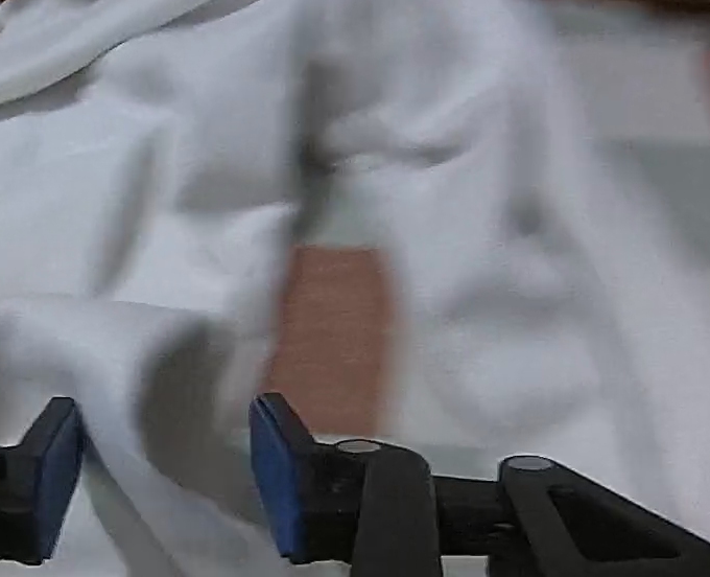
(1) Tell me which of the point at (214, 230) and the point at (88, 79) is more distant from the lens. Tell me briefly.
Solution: The point at (88, 79) sits farther back.
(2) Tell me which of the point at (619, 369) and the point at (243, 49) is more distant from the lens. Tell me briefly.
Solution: The point at (243, 49) sits farther back.
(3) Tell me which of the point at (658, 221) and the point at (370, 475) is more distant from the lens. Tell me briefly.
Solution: The point at (658, 221) sits farther back.
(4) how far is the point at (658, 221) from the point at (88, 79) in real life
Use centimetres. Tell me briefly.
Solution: It's about 24.2 centimetres.
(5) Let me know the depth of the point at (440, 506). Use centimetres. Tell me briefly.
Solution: 9.1 centimetres.
